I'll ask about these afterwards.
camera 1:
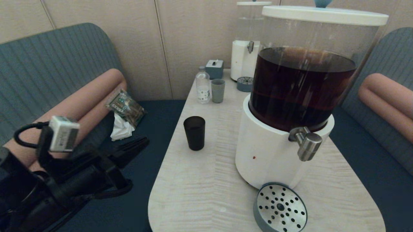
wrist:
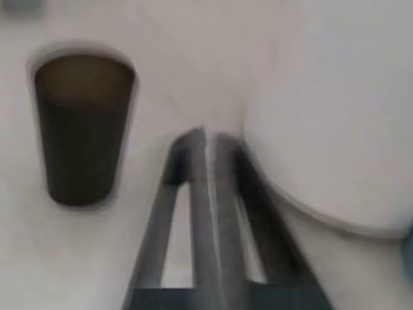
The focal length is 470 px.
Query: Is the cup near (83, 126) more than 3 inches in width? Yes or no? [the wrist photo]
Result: no
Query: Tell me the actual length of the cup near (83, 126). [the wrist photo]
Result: 5.0 inches
